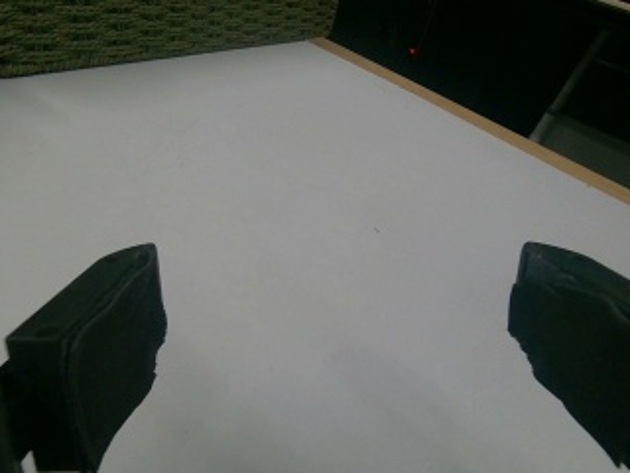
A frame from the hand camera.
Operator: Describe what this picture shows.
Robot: Two dark gripper fingers reach over a mostly bare white tabletop with a light brown edge, with a woven surface at the top left and a dark area beyond the table.
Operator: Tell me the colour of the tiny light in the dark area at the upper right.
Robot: The tiny light is red.
Operator: How far from the camera would you say the basket at pixel 121,34 is? In centimeters, please.
Robot: Around 32.5 cm
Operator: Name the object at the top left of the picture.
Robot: a woven, basket-like object
